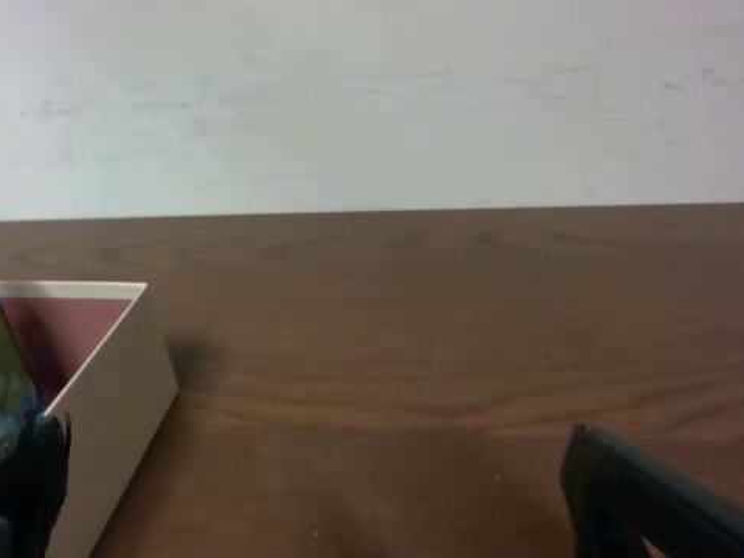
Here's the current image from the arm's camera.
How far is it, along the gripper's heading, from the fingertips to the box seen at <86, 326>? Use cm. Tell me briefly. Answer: 22.1cm in the pointing direction.
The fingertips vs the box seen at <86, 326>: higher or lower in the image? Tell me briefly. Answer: The fingertips are lower in the image.
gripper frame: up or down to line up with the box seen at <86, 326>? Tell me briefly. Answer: Move the gripper down.
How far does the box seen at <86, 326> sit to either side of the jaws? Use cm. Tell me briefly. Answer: 15.5cm left to line up with the box seen at <86, 326>.
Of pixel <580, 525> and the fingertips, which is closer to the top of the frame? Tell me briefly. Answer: The fingertips are nearer the top of the frame than pixel <580, 525>.
